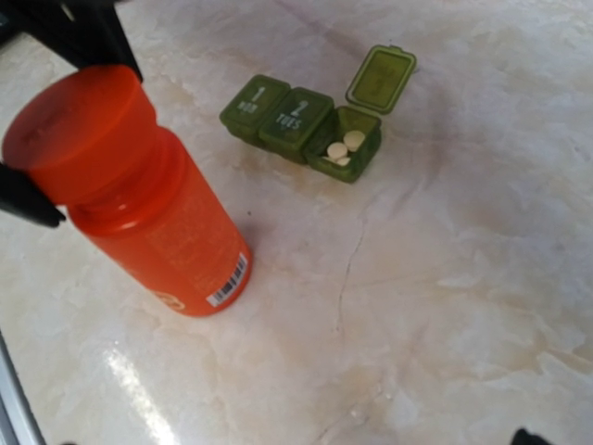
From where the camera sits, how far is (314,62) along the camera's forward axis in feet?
1.015

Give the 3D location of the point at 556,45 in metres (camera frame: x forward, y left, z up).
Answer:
(0.272, -0.172, 0.115)

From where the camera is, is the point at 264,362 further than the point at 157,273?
Yes

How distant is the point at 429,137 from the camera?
257 millimetres

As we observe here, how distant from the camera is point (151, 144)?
0.150 m

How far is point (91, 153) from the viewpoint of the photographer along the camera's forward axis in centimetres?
12.9

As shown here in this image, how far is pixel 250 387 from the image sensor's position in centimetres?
20.9

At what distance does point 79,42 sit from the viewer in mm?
157

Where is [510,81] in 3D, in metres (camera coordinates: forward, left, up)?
(0.265, -0.132, 0.086)

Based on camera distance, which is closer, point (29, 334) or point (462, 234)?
point (462, 234)

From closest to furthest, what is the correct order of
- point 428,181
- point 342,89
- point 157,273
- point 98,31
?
point 98,31 < point 157,273 < point 428,181 < point 342,89

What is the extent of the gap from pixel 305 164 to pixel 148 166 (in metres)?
0.124

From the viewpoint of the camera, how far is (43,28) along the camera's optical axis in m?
0.150

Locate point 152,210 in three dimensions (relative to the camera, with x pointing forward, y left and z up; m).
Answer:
(0.162, 0.049, 0.004)

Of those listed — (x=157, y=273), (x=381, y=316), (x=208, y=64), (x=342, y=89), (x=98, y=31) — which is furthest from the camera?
(x=208, y=64)

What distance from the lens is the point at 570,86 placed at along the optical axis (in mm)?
254

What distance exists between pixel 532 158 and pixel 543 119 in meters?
0.031

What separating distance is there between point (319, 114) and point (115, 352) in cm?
16.6

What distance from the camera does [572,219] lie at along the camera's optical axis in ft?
0.700

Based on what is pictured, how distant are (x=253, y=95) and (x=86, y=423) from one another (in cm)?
20.0

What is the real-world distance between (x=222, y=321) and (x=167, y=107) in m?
0.167

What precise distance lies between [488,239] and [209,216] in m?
0.132

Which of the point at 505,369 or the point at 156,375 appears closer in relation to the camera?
the point at 505,369
